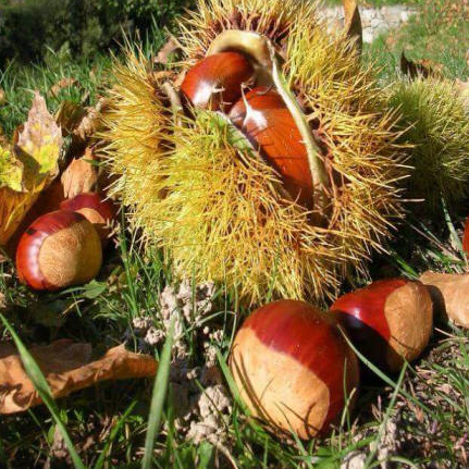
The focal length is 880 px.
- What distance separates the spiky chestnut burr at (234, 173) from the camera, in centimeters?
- 24.7 cm
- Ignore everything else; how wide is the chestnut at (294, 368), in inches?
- 1.2 in
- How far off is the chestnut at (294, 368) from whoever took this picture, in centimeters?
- 21.8 cm
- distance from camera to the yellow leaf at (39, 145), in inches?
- 11.7 in
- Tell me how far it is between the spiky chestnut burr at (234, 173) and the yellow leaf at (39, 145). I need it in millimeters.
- 85 mm
